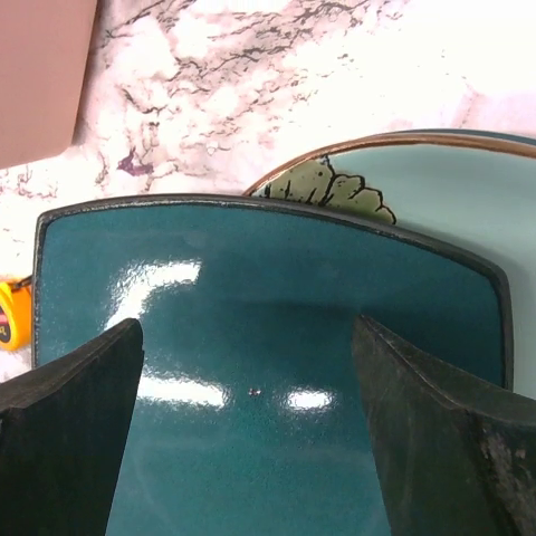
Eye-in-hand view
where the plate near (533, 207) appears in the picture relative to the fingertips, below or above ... Above
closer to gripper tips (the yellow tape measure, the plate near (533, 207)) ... The plate
